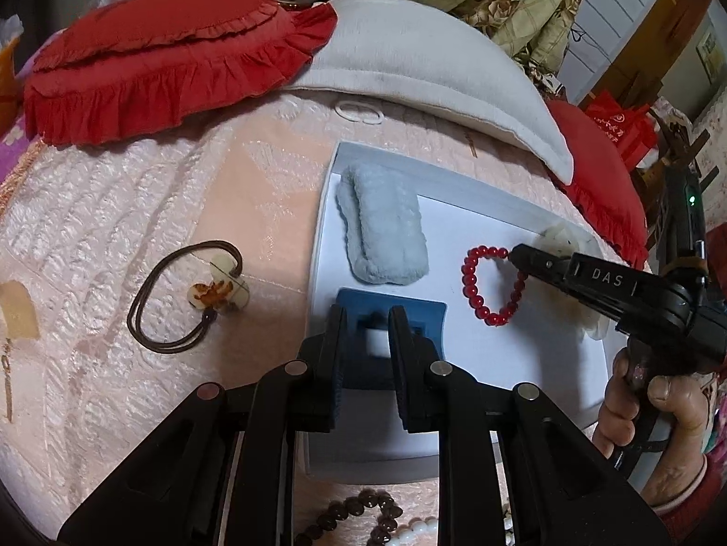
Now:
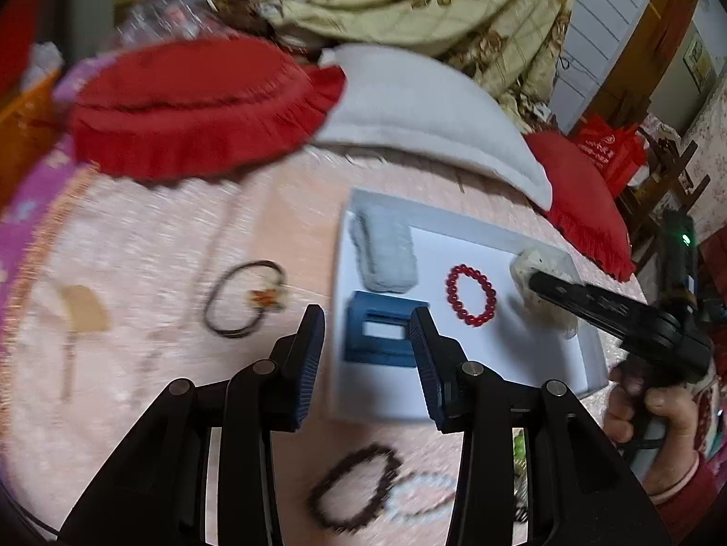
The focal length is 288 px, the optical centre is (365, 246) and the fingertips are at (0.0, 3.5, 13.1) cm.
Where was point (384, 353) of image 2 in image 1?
[382, 376]
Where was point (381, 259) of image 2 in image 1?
[378, 238]
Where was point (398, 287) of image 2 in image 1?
[400, 278]
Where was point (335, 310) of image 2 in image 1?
[311, 312]
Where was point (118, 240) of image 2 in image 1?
[54, 223]
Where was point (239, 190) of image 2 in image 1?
[194, 149]
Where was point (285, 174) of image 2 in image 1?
[253, 127]
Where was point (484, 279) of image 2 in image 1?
[507, 266]
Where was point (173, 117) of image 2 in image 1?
[119, 65]
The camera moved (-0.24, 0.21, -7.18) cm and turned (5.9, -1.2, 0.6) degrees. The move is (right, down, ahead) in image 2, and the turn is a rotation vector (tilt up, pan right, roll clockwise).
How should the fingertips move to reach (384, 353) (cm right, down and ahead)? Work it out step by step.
Match in image 1: (382, 376)
Lens distortion: small
Corrected for the turn = (382, 376) rotated by (-5.9, 1.2, -0.6) degrees = (391, 414)
Disparity in y = 414 - 353 = 61 px
Pixels from centre = 414 - 246 = 168 px
Depth = (focal length * move down - pixels from centre * move ahead) / disparity = (288 * 0.21 - 168 * (-7.18)) / 61 = (60.48 - (-1206.24)) / 61 = 1266.72 / 61 = 20.8 cm
Right of the camera: about 1.4 cm
Down from the camera: about 8.1 cm
Offset = (right, down, depth) - fingertips = (1.4, 8.1, 20.8) - (0.0, 3.5, 13.1) = (1.4, 4.6, 7.7) cm
Between the fingers? no
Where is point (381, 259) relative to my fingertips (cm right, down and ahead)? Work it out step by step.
Match in image 1: (378, 238)
Lens distortion: small
Corrected for the turn = (378, 238) rotated by (-5.9, 1.2, -0.6) degrees = (384, 268)
Disparity in y = 268 - 259 = 9 px, too small to triangulate
Depth: about 23.3 cm
Right of the camera = (x - centre x) * depth / focal length = (381 - 365) * 23.3 / 288 = 1.3 cm
Down from the camera = (y - centre y) * depth / focal length = (259 - 246) * 23.3 / 288 = 1.1 cm
Offset = (right, down, depth) - fingertips = (1.3, 1.1, 23.3) - (0.0, 3.5, 13.1) = (1.3, -2.4, 10.2) cm
Between the fingers? no
